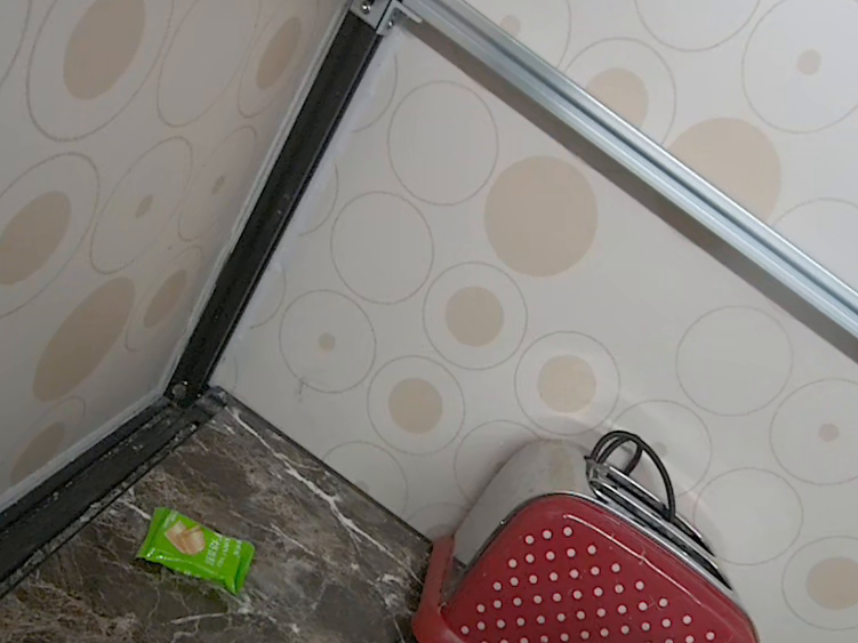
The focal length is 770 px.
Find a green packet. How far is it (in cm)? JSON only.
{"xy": [186, 544], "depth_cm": 59.3}
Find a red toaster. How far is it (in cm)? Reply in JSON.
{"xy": [583, 615], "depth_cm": 63.0}
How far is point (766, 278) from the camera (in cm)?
69.7
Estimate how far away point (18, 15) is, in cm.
31.9
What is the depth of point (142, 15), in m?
0.398
